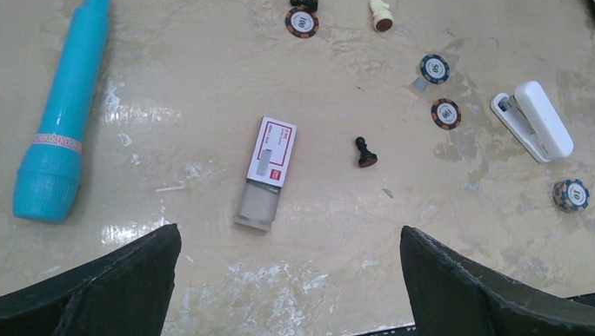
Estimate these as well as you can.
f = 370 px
(1) Roughly how far is the spot at (166,288) from the spot at (320,45) in the actual scene? Answer in m. No need to be exact. Digits only.
Solution: 0.36
(2) Estimate how far from the lens the small red-and-white box at (269,169) is. Answer in m. No need to be exact. Digits only.
Solution: 0.37
(3) Is the spot at (320,45) nearer the camera than the spot at (146,130), or is it the reverse?
Solution: spot at (146,130)
(4) Estimate how far from the lens the spot at (414,171) is. Answer in m. No need to be exact. Digits only.
Solution: 0.42
(5) Does the spot at (584,311) or the spot at (249,171) sit farther from the camera?
Solution: spot at (249,171)
(6) Farther one, the spot at (131,168) or the spot at (166,288)?
Solution: spot at (131,168)
(7) If you measured straight from the spot at (131,168) to the small red-and-white box at (269,169) with a ruler, what would you get? Answer in m. No need to be exact. Digits only.
Solution: 0.13
